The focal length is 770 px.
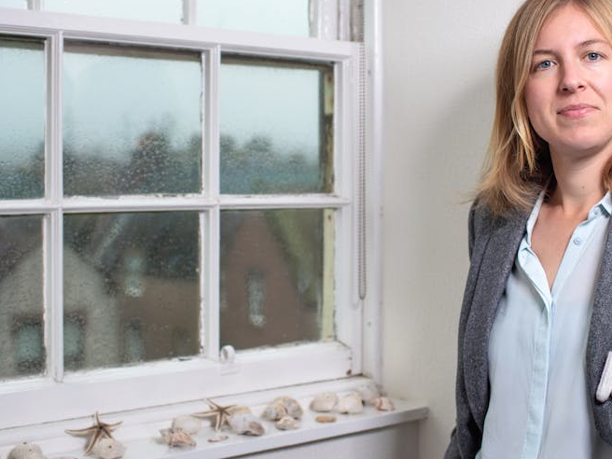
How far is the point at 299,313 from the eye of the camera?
209cm

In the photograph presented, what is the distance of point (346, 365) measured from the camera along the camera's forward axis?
6.94 ft

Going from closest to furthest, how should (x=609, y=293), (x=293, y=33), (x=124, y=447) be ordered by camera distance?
(x=609, y=293) → (x=124, y=447) → (x=293, y=33)

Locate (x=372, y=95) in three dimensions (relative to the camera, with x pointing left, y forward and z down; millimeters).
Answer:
(-179, 2042, -360)

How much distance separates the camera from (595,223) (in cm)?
117

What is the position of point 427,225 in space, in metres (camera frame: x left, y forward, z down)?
(-0.30, 1.90, -0.01)

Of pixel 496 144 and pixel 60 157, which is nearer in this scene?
pixel 496 144

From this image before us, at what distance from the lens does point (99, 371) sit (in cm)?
187

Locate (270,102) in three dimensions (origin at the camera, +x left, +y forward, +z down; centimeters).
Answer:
(9, 202, -33)

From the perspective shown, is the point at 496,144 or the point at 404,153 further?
the point at 404,153

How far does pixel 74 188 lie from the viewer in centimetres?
182

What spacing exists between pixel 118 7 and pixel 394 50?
0.69 meters

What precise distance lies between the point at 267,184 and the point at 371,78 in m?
0.40

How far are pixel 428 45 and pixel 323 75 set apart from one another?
0.35 meters

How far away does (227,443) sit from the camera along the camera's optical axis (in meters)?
1.76

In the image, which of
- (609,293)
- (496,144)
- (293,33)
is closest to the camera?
(609,293)

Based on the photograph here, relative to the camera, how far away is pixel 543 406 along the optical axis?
117 cm

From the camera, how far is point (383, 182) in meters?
2.06

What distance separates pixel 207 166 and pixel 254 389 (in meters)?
0.57

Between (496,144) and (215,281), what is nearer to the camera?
(496,144)

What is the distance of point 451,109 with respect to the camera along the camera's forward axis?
1788 mm

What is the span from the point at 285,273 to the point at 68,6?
0.84 meters

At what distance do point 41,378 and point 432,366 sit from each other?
2.95 feet
